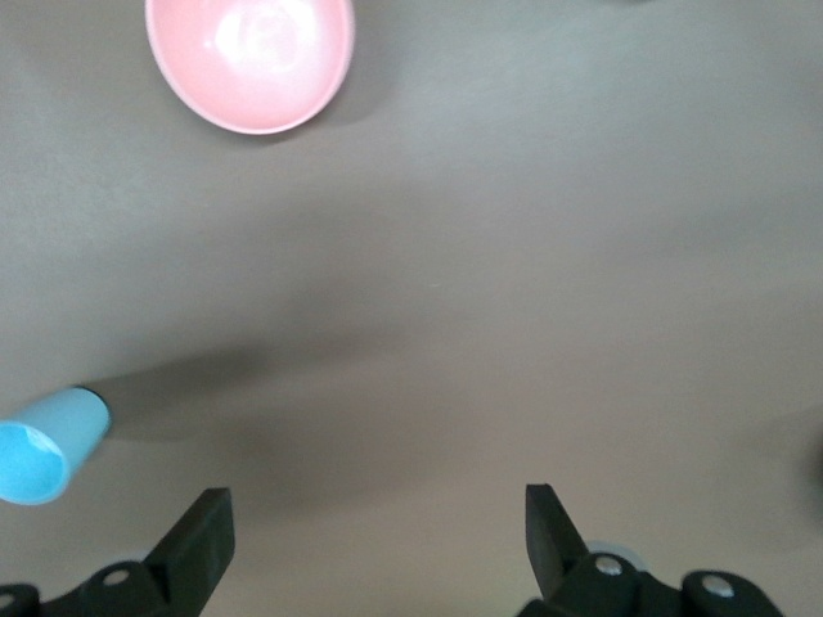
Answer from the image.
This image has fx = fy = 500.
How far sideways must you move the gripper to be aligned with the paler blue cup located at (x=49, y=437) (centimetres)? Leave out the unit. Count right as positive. -27.7
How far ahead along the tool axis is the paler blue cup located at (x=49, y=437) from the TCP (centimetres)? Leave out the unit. 22.3
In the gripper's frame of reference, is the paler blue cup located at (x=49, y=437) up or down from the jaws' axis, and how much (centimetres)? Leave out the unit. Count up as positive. -6.7
